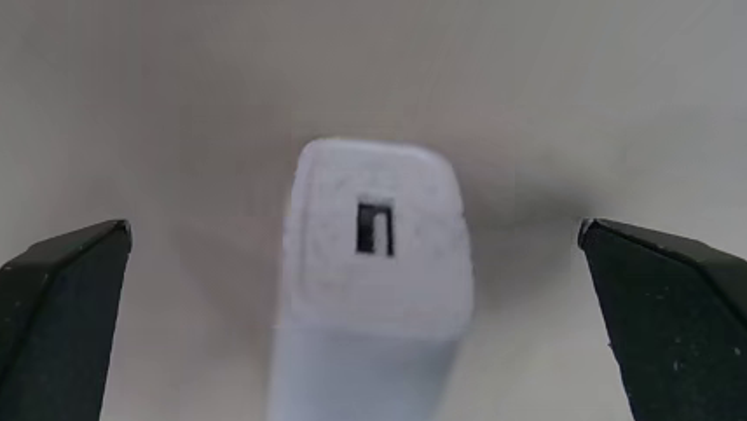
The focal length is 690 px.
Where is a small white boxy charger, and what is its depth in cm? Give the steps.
Position in the image: (374, 315)
Edge pixels: (276, 333), (455, 348)
Size in pixels = sqrt((455 - 276)**2 + (348 - 333)**2) = 180 px
Actual size ~ 2.2 cm
Depth = focal length * actual size / size in pixels = 690 * 2.2 / 180 = 8.4 cm
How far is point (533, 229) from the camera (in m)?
0.111
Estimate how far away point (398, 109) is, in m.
0.100
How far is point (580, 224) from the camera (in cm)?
11.0
